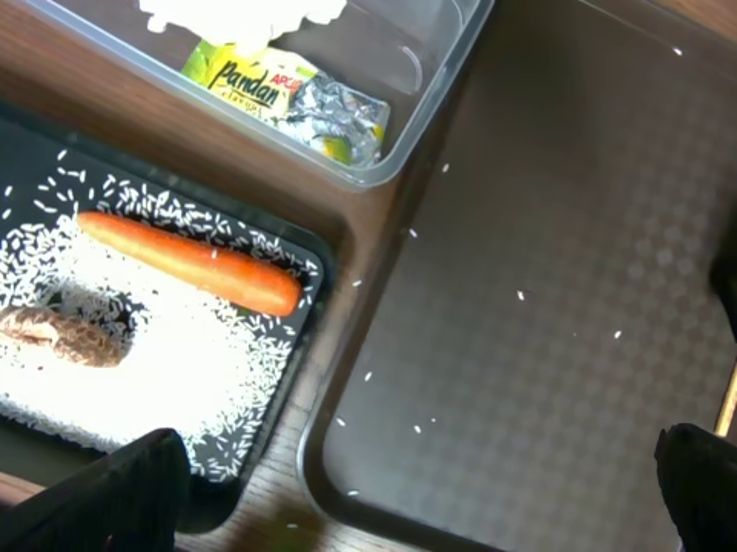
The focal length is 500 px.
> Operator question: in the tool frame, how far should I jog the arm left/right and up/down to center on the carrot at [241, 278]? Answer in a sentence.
To center the carrot at [241, 278] on the tool axis, the gripper moves 10.9 centimeters to the left and 6.0 centimeters down.
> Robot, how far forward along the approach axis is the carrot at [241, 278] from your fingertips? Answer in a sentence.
The remaining forward travel before the fingers are even with the carrot at [241, 278] is 19.6 centimeters.
